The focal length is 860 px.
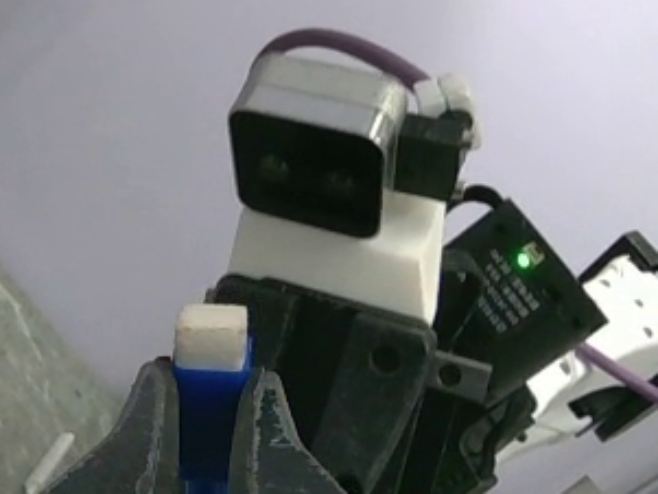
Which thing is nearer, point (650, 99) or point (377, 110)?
point (377, 110)

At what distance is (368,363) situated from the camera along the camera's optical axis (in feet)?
0.689

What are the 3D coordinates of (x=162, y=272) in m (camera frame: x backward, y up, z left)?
(-0.829, -0.025, 0.163)

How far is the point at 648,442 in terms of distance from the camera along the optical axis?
0.874 metres

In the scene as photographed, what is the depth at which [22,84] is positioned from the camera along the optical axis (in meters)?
0.806

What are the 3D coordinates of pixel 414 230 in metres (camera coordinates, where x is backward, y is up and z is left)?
(-0.233, 0.004, -0.022)

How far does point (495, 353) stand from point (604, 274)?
24.9cm

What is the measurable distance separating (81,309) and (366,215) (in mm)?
662

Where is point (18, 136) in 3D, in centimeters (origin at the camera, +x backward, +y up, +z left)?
(-81.2, 10.7, 30.1)

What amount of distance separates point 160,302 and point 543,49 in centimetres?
43.3

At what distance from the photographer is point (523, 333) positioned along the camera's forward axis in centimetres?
28.9

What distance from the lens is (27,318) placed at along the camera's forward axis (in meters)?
0.754

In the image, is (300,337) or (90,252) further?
(90,252)

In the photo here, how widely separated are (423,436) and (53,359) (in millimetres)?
574

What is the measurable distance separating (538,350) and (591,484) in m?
0.641

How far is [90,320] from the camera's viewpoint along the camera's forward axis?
32.86 inches

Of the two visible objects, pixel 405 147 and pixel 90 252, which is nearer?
pixel 405 147

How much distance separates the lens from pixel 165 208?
2.695 feet

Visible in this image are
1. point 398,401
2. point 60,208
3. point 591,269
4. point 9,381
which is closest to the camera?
point 398,401

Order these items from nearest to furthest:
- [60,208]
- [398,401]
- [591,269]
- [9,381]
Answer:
1. [398,401]
2. [591,269]
3. [9,381]
4. [60,208]

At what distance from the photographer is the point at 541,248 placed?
0.952 ft

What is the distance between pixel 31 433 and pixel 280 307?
0.486 m

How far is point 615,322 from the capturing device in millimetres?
486
